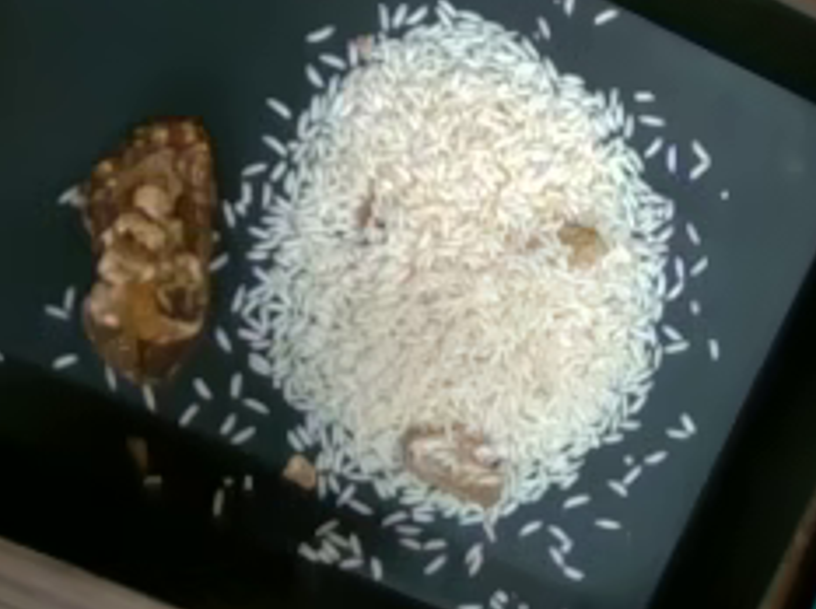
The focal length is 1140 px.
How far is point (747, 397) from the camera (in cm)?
30.9
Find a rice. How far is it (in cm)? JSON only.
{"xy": [457, 155], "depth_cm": 29.0}
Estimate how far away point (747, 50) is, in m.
0.29
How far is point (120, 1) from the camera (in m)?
0.28
